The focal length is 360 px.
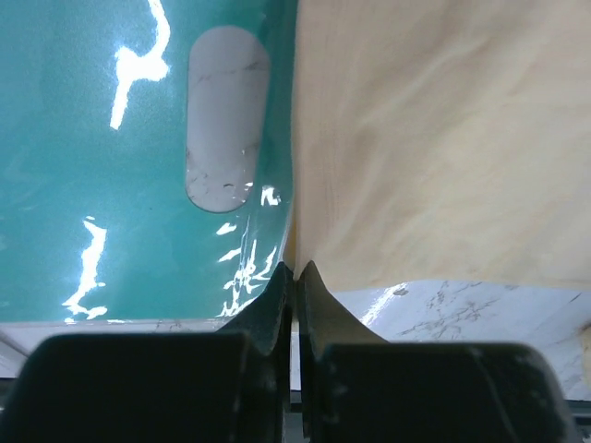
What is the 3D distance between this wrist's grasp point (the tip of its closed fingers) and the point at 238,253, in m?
0.06

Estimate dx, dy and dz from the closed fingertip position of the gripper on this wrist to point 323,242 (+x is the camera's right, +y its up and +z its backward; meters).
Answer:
(0.015, 0.008, -0.054)

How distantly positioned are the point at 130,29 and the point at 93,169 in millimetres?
60

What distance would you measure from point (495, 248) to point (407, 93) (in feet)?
0.44

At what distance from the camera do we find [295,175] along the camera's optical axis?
17.4 cm

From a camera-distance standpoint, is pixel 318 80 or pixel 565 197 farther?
pixel 565 197

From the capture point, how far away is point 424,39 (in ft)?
0.47

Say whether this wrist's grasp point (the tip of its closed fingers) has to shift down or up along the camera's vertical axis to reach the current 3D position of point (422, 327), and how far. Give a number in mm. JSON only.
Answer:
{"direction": "down", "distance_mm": 64}

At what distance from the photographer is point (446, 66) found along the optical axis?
152mm

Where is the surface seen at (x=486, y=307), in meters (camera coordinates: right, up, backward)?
(0.147, -0.067, -0.285)

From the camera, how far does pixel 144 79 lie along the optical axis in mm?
133

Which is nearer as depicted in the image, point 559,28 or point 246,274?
point 559,28

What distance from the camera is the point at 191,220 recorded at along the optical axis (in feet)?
0.58

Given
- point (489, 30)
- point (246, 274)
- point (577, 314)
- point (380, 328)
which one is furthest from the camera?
point (577, 314)

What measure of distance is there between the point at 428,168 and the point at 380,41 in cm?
7.1

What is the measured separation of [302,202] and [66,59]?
0.11m

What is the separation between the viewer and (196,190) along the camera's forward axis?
16.7cm

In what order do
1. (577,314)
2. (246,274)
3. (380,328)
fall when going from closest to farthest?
(246,274) → (380,328) → (577,314)

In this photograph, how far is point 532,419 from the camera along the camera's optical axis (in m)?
0.03

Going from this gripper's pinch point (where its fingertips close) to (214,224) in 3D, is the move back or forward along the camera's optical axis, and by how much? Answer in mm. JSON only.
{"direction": "forward", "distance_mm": 33}

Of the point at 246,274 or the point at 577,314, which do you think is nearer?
the point at 246,274

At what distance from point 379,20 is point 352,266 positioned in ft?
0.44

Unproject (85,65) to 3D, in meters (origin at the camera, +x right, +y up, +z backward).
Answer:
(-0.076, 0.056, -0.126)

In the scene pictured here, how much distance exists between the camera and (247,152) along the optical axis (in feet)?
0.53

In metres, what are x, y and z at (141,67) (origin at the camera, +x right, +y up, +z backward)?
(-0.058, 0.057, -0.130)

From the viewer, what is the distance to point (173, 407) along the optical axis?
30mm

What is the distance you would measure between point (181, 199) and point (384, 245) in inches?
4.59
